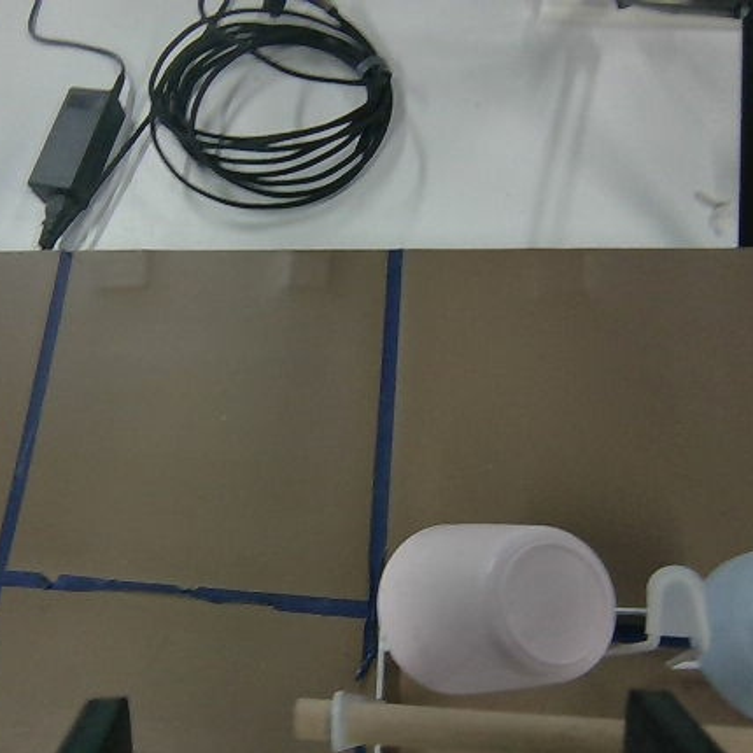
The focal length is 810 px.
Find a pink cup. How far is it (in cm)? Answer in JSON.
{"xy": [503, 605], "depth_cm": 29.8}
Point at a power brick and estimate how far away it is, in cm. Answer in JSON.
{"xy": [74, 167], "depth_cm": 67.6}
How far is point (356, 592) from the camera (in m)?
0.465
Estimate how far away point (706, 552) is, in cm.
43.8
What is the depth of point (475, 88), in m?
0.670
